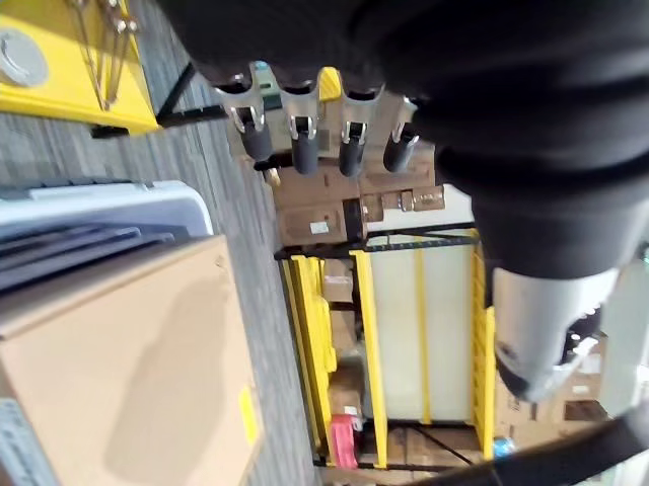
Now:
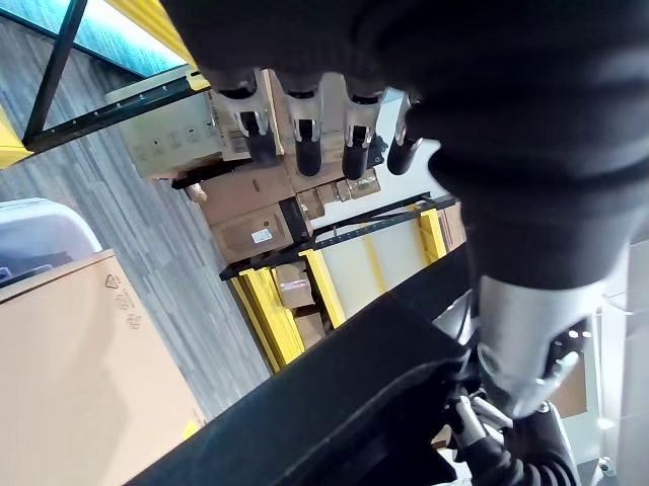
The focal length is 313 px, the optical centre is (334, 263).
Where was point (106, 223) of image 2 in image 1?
[197, 192]
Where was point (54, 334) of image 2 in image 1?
[181, 298]
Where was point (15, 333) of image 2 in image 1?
[161, 293]
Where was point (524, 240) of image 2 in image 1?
on the gripper
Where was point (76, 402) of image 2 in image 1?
[185, 353]
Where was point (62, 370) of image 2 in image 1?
[181, 326]
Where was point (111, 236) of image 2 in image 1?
hidden
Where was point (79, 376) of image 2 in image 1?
[189, 333]
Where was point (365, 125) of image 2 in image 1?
moved
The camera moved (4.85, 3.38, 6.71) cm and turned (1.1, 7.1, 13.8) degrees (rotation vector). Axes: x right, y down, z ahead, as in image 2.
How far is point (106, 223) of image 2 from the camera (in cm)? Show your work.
Match in image 1: (197, 192)
Lens distortion: small
Corrected for the turn = (197, 192) rotated by (-1.1, -7.1, -13.8) degrees = (135, 235)
Parallax in x = 135 - 106 = 29 px
Pixels from centre = 135 - 334 = -199 px
Depth = (focal length · move right - pixels from centre · move ahead) / parallax = (313 · 4.85 - (-199) · 6.71) / 29 = (1518.05 - (-1335.29)) / 29 = 2853.34 / 29 = 98.4 cm
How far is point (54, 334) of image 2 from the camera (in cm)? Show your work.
Match in image 1: (181, 298)
Lens distortion: small
Corrected for the turn = (181, 298) rotated by (-1.1, -7.1, -13.8) degrees = (144, 350)
Parallax in x = 144 - 54 = 90 px
Pixels from centre = 144 - 334 = -190 px
Depth = (focal length · move right - pixels from centre · move ahead) / parallax = (313 · 4.85 - (-190) · 6.71) / 90 = (1518.05 - (-1274.9)) / 90 = 2792.95 / 90 = 31.0 cm
